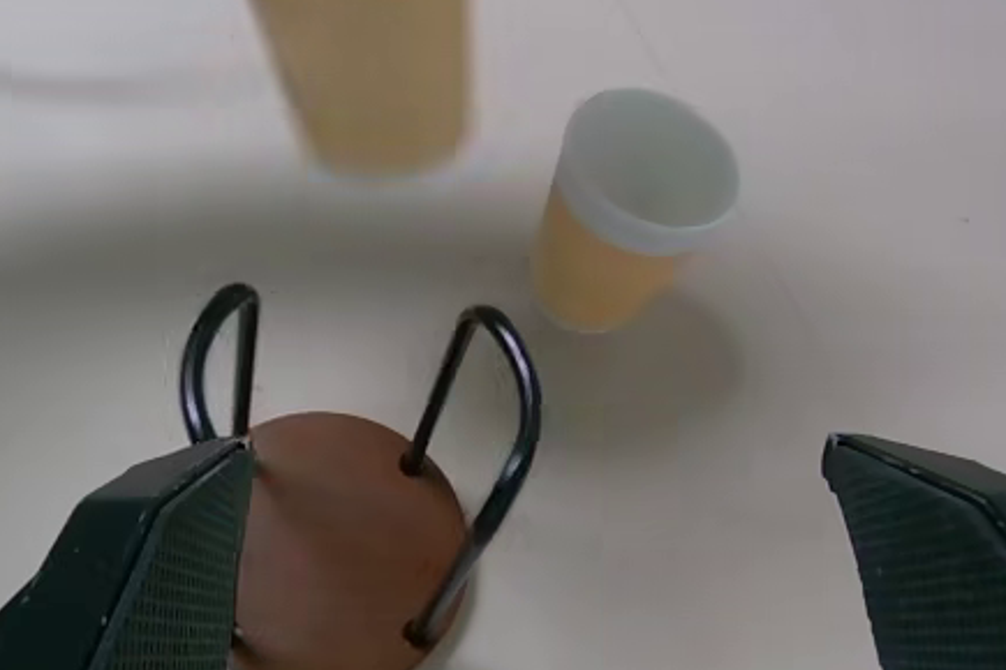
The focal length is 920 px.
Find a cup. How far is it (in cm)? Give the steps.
Position in the image: (627, 130)
Opposite edges: (539, 296), (692, 113)
Size in the image = √((692 − 539)² + (296 − 113)²) = 239 px
Physical size ≈ 9.6 cm
Depth = focal length × physical size / size in the image = 920 × 9.6 / 239 = 37.0 cm
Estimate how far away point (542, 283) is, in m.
0.39
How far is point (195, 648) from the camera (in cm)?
8.2
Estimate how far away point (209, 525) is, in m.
0.09
